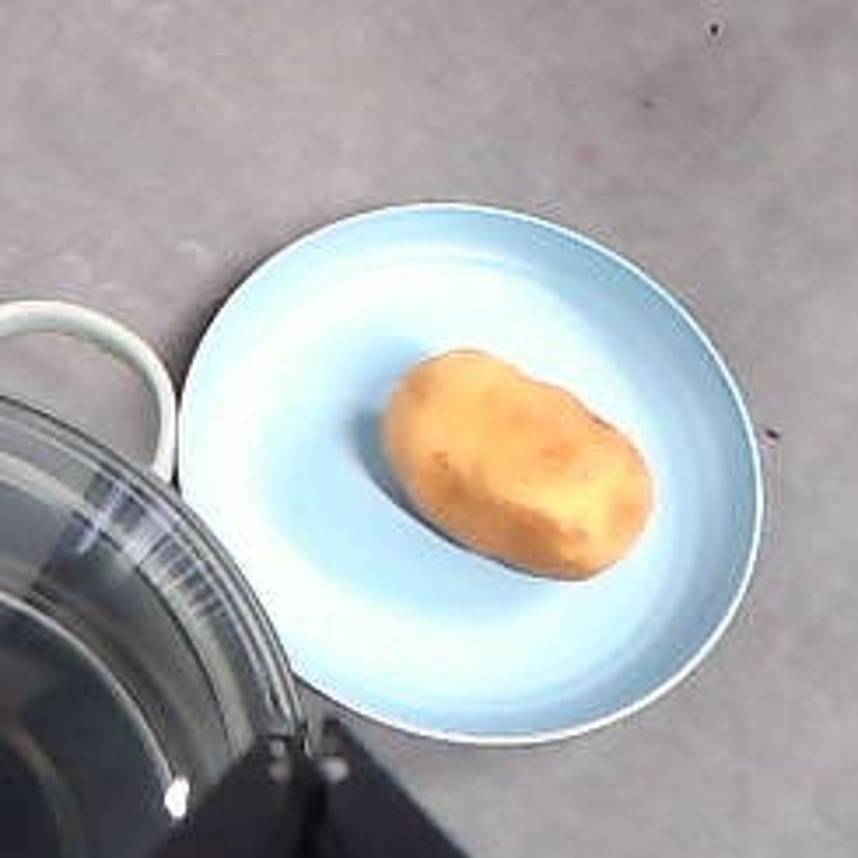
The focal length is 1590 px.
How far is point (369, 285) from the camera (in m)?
0.580
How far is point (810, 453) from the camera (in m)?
0.580
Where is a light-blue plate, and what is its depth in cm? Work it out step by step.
Position in the image: (414, 632)
Edges: (325, 227), (632, 708)
Span in the image = √((632 − 325)² + (708 − 227)²) = 571 px
True span ≈ 20.1 cm
Distance = focal length × true span ÷ span in the image = 1590 × 20.1 ÷ 571 = 56.0 cm
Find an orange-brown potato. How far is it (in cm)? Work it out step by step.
Position in the image: (495, 450)
Edges: (387, 403), (644, 532)
Span in the image = √((644 − 387)² + (532 − 403)²) = 288 px
True span ≈ 9.2 cm
Distance = focal length × true span ÷ span in the image = 1590 × 9.2 ÷ 288 = 50.8 cm
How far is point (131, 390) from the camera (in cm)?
54.8
